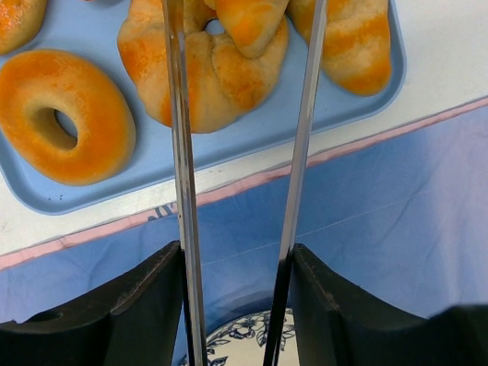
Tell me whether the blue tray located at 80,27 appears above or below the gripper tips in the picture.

above

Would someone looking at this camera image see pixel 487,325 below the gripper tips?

yes

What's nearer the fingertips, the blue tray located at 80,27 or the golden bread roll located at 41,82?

the golden bread roll

